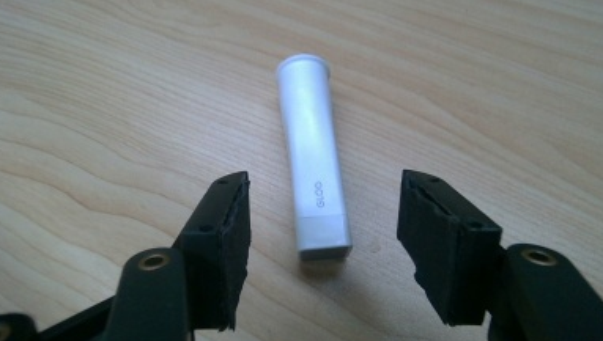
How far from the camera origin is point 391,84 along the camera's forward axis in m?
0.18

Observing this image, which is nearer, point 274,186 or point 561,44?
point 274,186

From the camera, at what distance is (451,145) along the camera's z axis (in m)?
0.16

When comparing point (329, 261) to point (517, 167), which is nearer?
point (329, 261)

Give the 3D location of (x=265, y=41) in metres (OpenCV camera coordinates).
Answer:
(-0.021, -0.075, 0.198)

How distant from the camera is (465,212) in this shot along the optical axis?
0.242 feet

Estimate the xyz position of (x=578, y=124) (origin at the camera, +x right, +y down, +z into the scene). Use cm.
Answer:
(13.6, -2.2, 16.9)

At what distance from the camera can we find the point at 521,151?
16.1 centimetres

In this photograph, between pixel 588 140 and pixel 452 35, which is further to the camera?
pixel 452 35

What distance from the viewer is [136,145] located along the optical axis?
0.537 ft

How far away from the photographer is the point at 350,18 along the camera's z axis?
0.21 meters

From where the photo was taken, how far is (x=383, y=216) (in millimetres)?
146

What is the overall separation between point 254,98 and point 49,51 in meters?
0.13

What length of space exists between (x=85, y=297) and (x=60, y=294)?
0.01 meters

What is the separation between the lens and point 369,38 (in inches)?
7.83

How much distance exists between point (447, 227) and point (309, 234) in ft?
0.19

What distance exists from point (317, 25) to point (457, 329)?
6.76 inches
